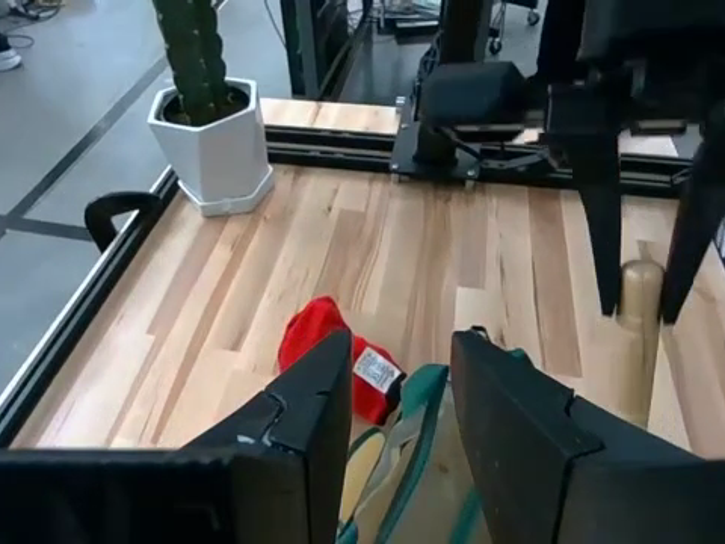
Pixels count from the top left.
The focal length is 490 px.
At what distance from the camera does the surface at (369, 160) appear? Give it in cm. 72.8 centimetres.
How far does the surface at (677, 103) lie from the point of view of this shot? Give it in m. 0.182 metres.
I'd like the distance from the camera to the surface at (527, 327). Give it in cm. 54.0 centimetres.
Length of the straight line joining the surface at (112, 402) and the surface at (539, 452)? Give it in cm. 51.4 centimetres.
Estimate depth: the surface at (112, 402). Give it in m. 0.486 metres.
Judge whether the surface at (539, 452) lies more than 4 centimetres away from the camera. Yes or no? Yes.
